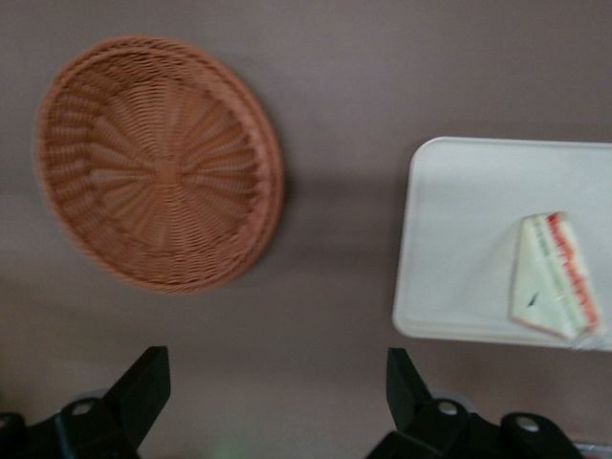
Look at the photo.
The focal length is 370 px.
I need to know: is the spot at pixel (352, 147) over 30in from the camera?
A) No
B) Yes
A
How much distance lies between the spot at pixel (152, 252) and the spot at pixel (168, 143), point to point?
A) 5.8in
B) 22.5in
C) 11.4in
A
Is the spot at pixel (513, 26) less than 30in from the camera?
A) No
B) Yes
B
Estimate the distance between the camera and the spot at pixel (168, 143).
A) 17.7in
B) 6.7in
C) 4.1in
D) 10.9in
A
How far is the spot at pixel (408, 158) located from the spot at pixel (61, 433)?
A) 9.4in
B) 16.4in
B
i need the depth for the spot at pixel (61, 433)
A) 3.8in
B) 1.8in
A
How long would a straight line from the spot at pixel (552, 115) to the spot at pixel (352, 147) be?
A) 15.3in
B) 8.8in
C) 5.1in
B
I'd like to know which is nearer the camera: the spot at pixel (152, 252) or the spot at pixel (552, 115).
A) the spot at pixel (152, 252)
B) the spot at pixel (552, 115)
B
